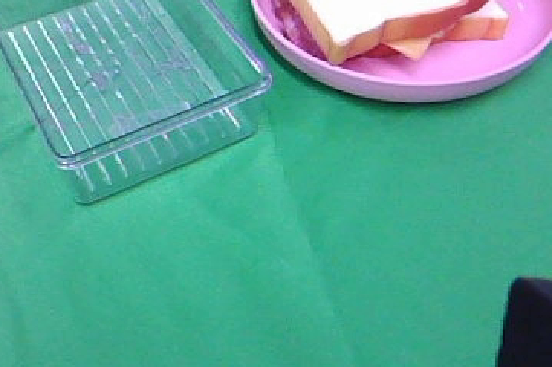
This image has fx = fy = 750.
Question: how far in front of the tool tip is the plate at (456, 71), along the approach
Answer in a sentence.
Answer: Looking down the gripper's axis, the fingertips are behind the plate at (456, 71) by 37 cm.

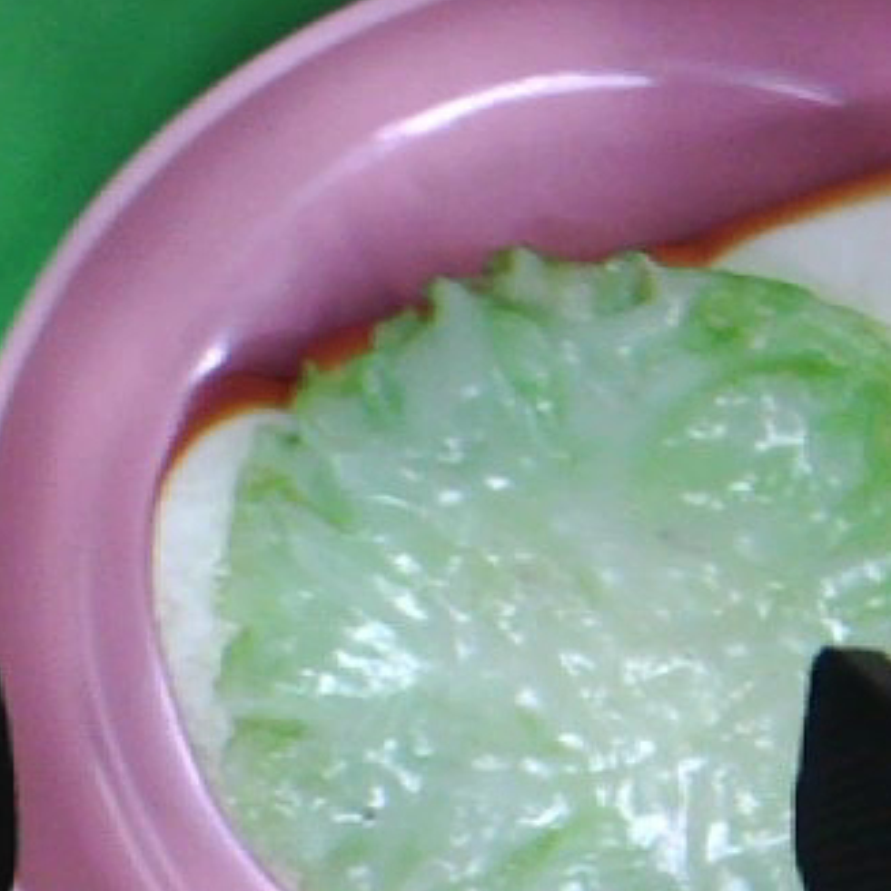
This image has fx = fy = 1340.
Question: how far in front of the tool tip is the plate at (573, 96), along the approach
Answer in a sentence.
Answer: Looking down the gripper's axis, the fingertips are behind the plate at (573, 96) by 9 cm.

